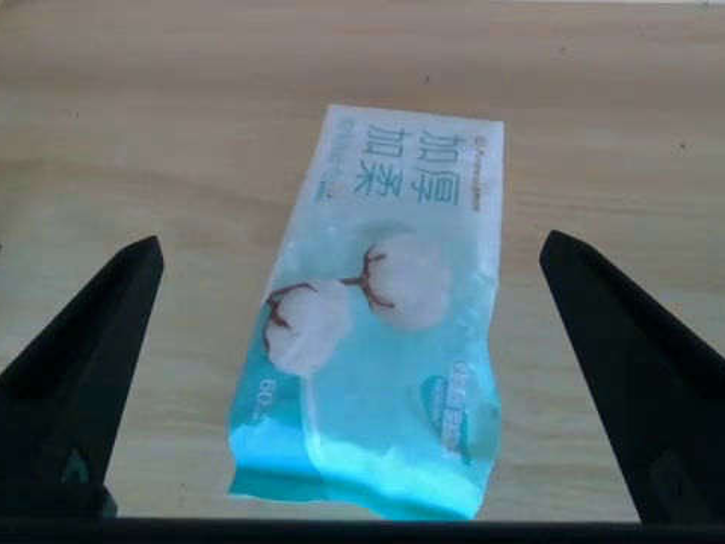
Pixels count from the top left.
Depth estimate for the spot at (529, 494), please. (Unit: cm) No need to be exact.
21 cm
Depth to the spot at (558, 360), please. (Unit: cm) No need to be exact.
24 cm
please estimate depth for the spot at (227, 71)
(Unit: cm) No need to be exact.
35 cm
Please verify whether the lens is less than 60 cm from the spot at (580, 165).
Yep
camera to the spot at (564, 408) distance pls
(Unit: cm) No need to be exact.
23 cm
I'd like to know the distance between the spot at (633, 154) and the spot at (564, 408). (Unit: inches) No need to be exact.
6 in
